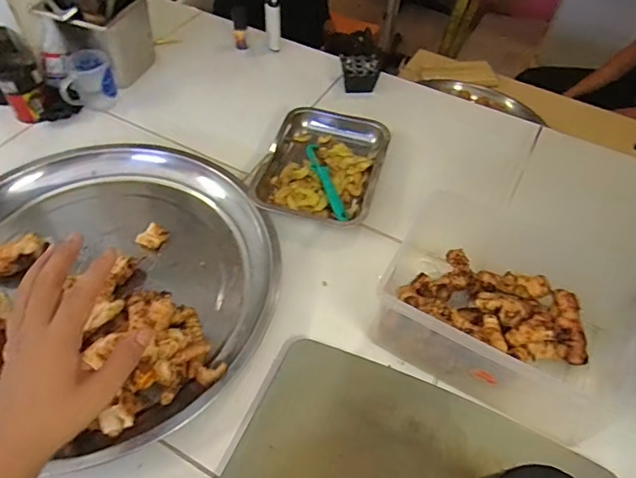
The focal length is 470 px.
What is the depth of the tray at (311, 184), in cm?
79.1
